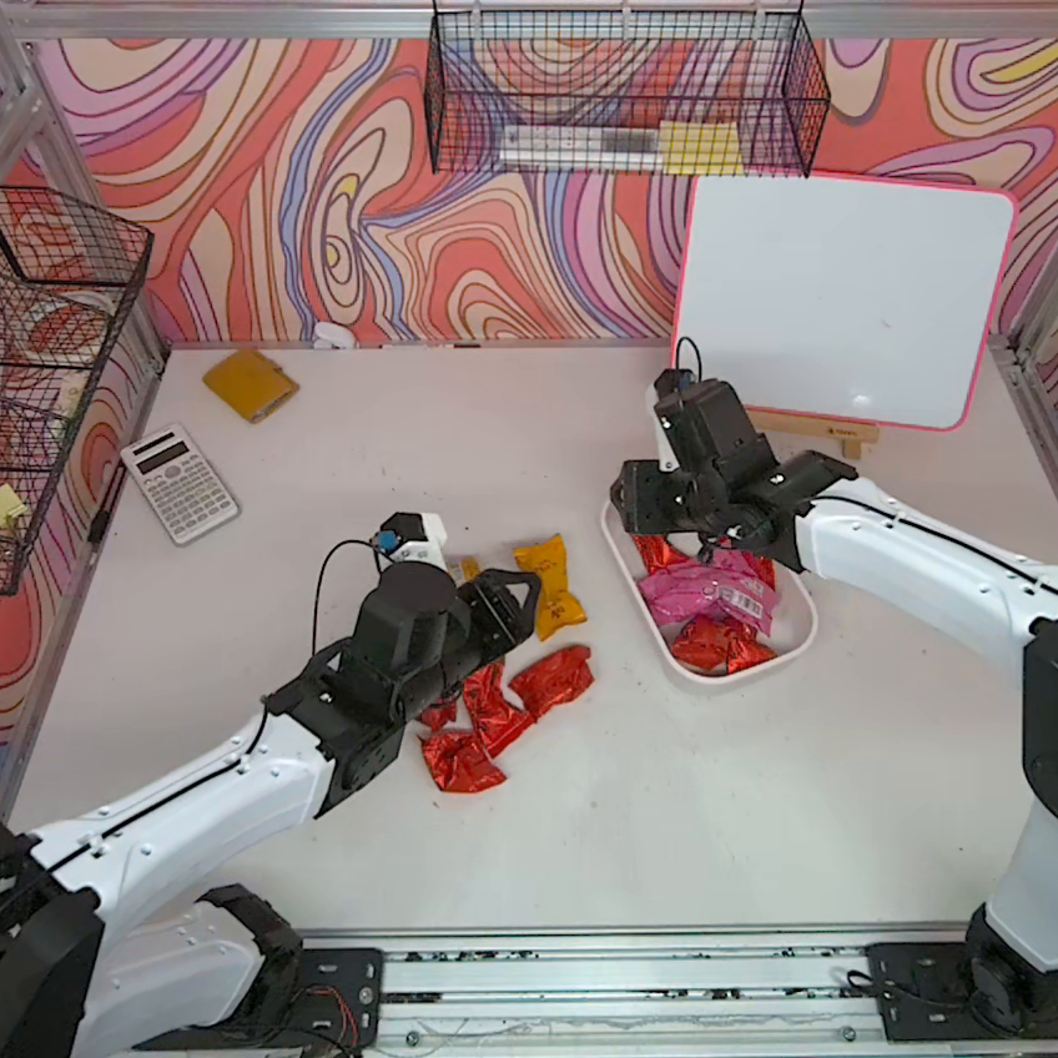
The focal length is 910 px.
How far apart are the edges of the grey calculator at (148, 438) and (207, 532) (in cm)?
15.6
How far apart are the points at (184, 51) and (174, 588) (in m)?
0.577
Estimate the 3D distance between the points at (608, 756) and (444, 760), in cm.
15.9
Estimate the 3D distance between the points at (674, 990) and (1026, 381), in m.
0.891
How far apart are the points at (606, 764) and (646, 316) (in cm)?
60.3
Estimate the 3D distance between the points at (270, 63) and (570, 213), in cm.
37.6
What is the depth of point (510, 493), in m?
1.075
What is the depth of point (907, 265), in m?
1.042
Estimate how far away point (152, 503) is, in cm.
104.8
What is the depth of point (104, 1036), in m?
0.506
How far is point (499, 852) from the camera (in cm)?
84.1
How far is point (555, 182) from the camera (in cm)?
109.1
